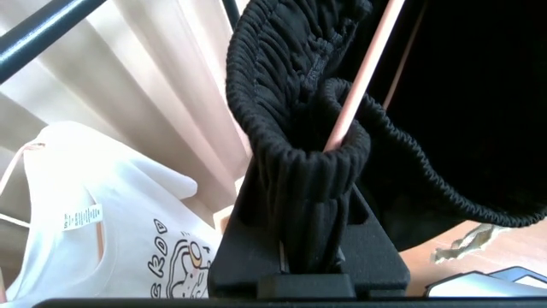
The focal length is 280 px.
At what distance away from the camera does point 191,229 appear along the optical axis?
0.599 metres

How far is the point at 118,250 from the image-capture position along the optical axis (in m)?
0.377

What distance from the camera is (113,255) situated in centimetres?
36.3

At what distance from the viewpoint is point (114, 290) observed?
34.7 cm

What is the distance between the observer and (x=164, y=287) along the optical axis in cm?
44.7

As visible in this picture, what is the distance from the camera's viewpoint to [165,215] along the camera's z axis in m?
0.523

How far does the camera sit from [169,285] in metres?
0.461
